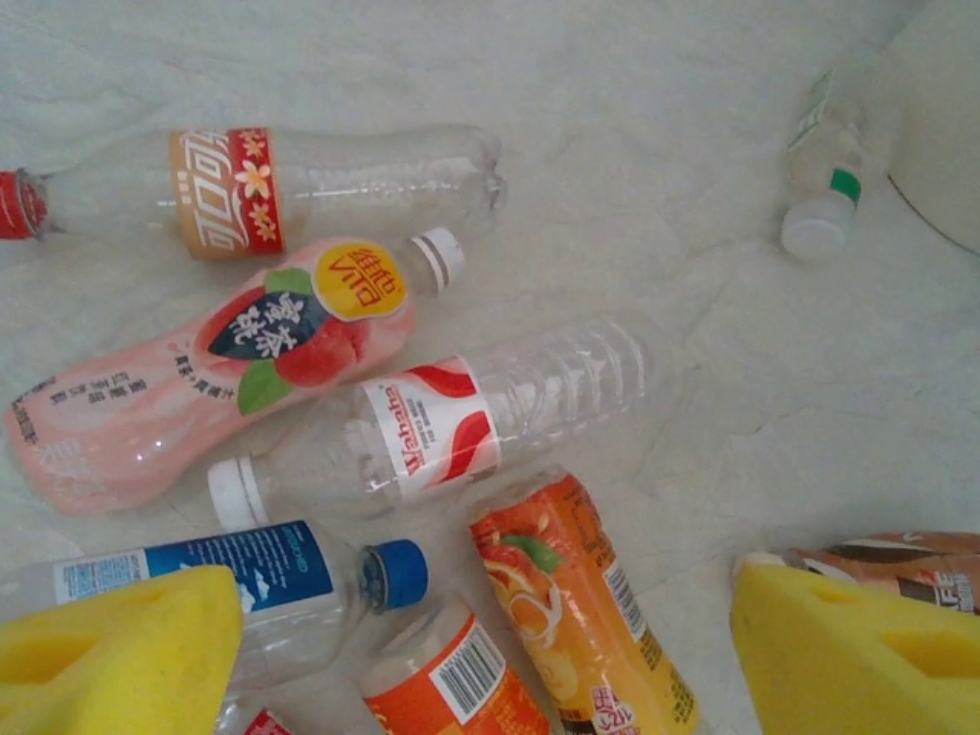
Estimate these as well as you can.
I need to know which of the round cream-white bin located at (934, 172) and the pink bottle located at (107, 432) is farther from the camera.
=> Farther: the round cream-white bin
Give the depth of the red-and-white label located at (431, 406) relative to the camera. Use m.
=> Maybe 0.262 m.
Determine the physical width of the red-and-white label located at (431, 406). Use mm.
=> Probably around 47 mm.
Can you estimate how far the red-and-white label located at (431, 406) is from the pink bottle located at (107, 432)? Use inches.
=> The distance is about 5.0 in.
